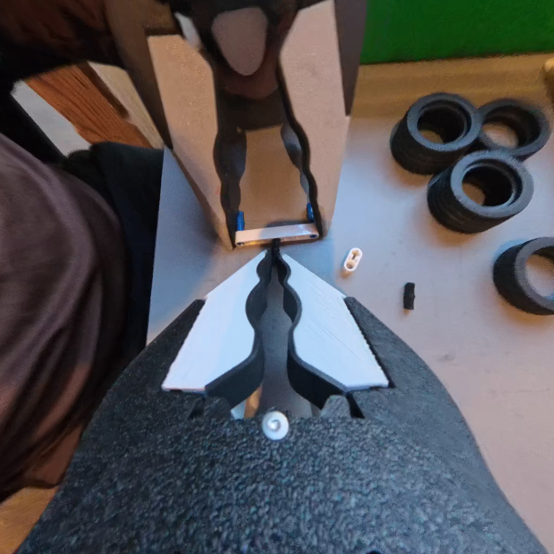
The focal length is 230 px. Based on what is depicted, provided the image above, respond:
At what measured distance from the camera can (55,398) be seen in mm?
185

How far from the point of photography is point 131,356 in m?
0.239

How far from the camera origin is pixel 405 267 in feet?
0.477

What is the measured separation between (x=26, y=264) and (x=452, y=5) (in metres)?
0.326

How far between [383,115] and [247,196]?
0.114 metres

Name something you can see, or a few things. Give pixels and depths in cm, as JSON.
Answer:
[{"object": "small black pin", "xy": [275, 244], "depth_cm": 15.2}]

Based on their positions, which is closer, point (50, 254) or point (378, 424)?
point (378, 424)

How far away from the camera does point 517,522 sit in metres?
0.042

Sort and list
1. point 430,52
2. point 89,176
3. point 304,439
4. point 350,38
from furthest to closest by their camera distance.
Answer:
point 89,176
point 430,52
point 350,38
point 304,439

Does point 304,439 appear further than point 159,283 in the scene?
No

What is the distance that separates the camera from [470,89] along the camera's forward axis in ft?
0.540

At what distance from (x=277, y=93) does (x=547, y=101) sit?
0.185 metres

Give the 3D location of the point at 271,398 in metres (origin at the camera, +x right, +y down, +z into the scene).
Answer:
(-0.003, 0.072, 0.139)

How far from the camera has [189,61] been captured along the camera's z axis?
0.099m

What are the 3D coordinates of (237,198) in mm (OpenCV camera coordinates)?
(-29, -56, 166)

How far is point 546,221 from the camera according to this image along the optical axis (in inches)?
5.58

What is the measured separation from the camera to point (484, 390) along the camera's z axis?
0.419 ft

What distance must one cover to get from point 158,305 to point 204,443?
5.02 inches
